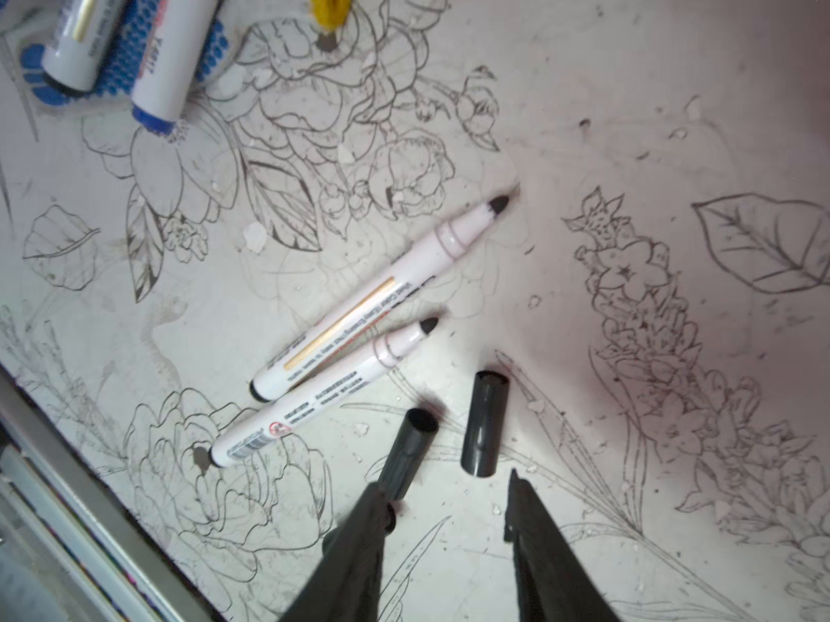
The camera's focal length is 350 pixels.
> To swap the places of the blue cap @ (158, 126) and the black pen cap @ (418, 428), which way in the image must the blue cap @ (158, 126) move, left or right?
right
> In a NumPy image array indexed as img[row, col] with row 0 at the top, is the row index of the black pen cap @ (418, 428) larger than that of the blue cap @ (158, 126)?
yes
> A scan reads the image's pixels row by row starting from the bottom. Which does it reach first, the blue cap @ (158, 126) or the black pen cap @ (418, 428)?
the black pen cap
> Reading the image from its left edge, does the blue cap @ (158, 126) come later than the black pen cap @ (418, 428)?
no
